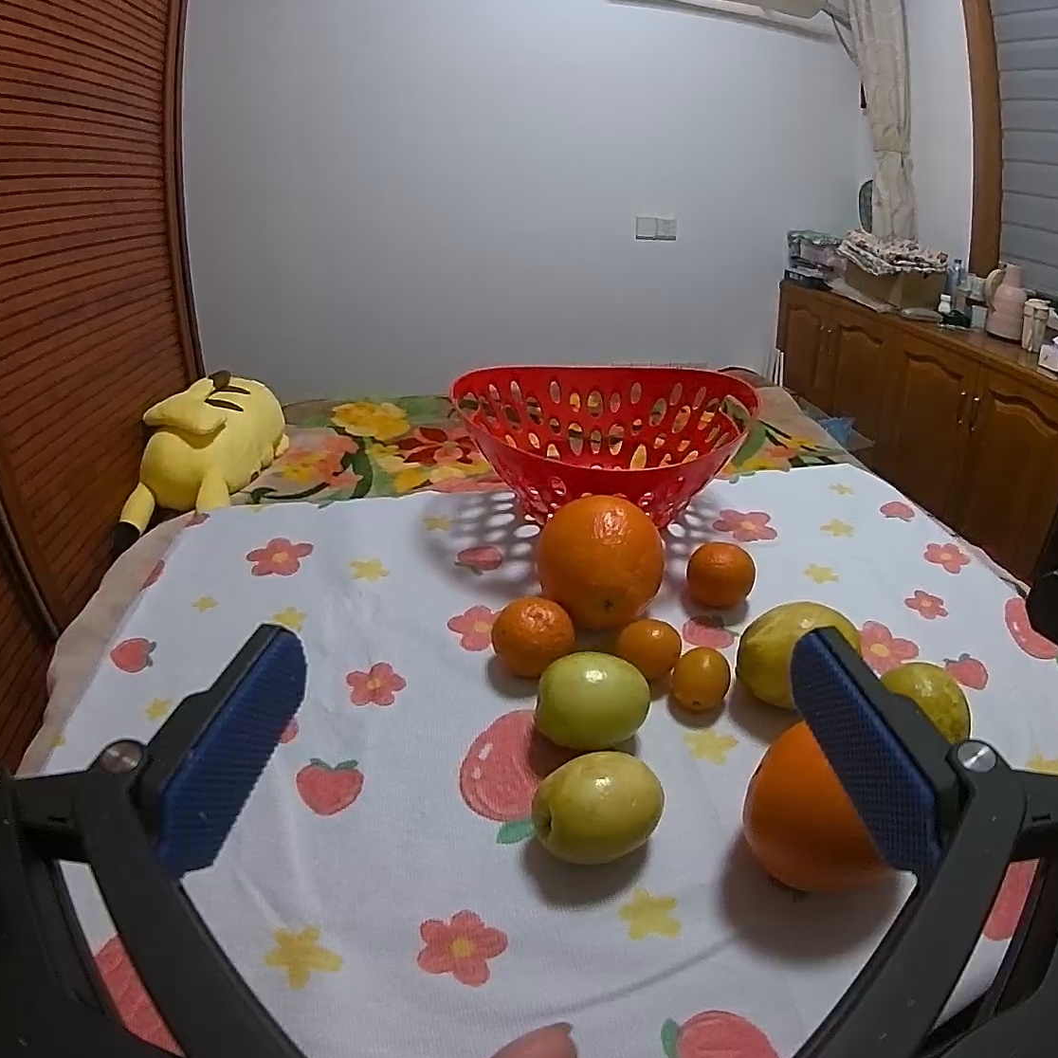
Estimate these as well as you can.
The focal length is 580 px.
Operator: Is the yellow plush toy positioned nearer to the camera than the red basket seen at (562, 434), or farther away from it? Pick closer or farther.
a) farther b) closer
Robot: a) farther
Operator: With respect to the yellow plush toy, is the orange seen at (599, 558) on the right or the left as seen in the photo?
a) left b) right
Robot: b) right
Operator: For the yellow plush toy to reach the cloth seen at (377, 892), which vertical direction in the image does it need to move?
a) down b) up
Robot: a) down
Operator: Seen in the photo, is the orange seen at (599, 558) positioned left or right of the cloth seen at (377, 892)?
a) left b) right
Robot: b) right
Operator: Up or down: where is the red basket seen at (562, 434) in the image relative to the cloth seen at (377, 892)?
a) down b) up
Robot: b) up
